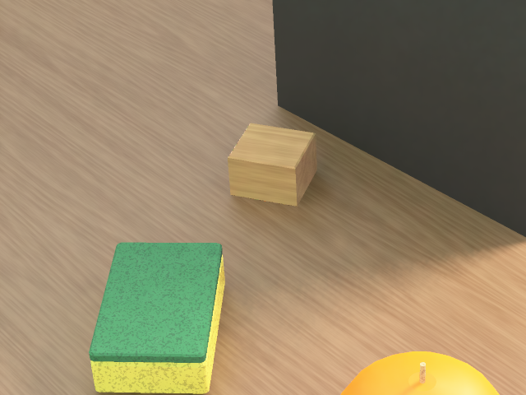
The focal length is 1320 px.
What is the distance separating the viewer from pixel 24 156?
33.78 inches

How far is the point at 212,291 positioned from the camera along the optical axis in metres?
0.70

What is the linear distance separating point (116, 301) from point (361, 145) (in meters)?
0.22

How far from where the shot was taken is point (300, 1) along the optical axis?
2.702 ft

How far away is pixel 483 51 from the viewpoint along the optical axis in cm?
72.3

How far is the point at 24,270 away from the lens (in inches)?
30.06

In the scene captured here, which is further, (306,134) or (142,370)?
(306,134)

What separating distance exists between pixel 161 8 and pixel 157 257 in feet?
1.12

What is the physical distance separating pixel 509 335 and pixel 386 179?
0.508 ft

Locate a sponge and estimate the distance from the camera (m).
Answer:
(159, 318), 0.680 m

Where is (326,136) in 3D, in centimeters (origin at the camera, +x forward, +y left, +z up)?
(85.9, -4.2, 4.0)

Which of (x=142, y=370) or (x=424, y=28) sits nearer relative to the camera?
(x=142, y=370)

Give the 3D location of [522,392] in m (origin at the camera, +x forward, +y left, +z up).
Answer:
(0.664, -0.131, -0.098)

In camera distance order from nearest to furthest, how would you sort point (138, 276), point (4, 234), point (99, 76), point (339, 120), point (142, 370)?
point (142, 370) → point (138, 276) → point (4, 234) → point (339, 120) → point (99, 76)

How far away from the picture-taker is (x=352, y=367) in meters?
0.69

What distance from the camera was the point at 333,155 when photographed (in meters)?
0.84

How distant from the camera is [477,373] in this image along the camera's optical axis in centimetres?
58.5

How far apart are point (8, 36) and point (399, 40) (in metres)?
0.35
